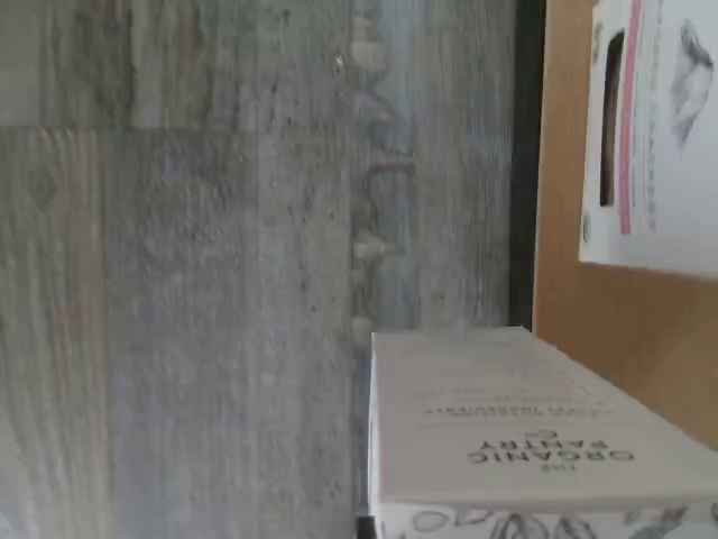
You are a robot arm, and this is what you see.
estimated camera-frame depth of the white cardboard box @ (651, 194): 24.3 cm
